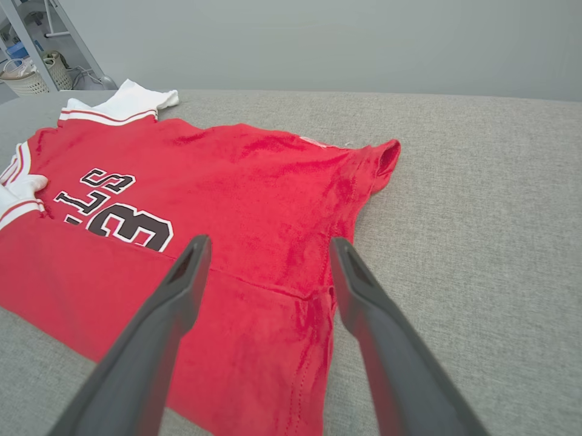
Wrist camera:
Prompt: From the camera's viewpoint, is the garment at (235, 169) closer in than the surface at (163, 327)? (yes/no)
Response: no

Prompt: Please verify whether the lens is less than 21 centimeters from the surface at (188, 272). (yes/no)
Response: yes

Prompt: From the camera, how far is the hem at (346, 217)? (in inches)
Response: 8.2 inches

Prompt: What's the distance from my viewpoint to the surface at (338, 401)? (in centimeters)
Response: 16.5 centimeters

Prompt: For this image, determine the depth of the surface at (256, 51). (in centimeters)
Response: 55.8 centimeters

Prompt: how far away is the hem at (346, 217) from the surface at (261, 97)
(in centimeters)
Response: 24.1 centimeters

